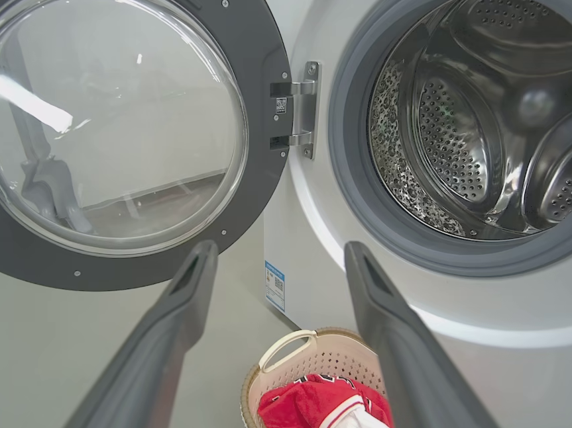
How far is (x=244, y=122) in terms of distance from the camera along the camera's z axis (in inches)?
16.44

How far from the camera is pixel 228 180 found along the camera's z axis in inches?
15.96

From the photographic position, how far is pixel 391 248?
443 millimetres

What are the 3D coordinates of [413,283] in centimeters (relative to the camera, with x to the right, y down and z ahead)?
(17.0, 9.3, 43.7)

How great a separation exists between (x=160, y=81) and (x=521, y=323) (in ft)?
1.542

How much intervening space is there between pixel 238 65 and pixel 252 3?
2.61 inches

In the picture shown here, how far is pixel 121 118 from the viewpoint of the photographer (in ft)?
1.145

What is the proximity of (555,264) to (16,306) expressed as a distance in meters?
1.005

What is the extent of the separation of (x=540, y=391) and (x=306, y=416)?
283mm

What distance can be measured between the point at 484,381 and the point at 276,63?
1.547ft

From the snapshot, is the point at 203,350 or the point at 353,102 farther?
the point at 203,350

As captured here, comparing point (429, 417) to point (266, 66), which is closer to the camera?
point (429, 417)

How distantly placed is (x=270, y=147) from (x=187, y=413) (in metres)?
0.468

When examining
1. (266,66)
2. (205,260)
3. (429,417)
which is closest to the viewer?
(429,417)

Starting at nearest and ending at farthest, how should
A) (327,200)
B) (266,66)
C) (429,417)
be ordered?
(429,417) < (266,66) < (327,200)

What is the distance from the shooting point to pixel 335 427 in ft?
1.322

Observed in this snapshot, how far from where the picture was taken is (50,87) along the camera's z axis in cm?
31.0

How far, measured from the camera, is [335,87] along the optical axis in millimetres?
446

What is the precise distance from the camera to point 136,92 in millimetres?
350

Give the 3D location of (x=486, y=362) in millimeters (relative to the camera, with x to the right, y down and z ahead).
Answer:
(233, 172, 369)

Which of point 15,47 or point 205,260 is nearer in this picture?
point 205,260

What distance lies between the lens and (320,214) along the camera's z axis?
0.534 metres

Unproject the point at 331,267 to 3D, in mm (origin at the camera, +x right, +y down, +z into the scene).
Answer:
(72, 86, 521)
